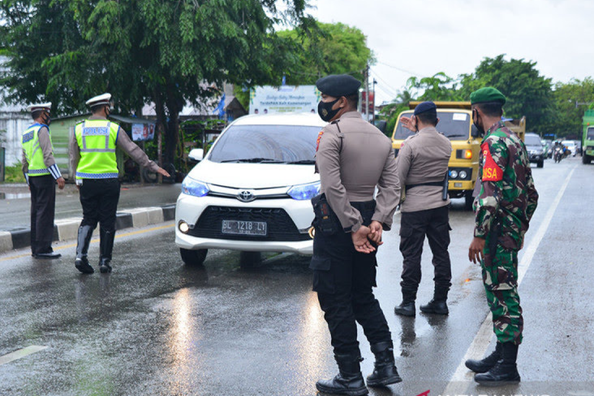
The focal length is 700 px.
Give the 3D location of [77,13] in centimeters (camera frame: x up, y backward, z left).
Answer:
(501, -1906, 598)

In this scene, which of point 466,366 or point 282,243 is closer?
point 466,366

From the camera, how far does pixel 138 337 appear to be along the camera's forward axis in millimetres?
5169

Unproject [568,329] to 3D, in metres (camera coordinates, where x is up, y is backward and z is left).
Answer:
(-1.05, -5.50, -2.16)

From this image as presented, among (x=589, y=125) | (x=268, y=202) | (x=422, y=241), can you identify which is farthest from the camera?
(x=589, y=125)

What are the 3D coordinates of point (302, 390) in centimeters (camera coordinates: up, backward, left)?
(-113, -408, -3)

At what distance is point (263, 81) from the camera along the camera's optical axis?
23208mm

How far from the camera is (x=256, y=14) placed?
68.3 ft

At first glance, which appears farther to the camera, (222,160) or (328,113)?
(222,160)

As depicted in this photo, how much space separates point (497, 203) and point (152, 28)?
1626cm

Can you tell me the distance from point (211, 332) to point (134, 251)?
4.29 metres

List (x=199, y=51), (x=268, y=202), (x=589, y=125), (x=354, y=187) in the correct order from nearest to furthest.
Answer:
(x=354, y=187), (x=268, y=202), (x=199, y=51), (x=589, y=125)

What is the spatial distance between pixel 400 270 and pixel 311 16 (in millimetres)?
16855

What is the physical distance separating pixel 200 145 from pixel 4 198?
9.35m

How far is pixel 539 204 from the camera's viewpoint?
16.4 meters

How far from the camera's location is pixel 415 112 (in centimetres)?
619

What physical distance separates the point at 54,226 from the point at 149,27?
9880mm

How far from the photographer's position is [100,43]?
19.4 m

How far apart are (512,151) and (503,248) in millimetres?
598

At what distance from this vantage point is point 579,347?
16.5ft

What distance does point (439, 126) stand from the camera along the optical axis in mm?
14816

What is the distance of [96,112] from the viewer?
25.0 ft

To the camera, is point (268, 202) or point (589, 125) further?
point (589, 125)
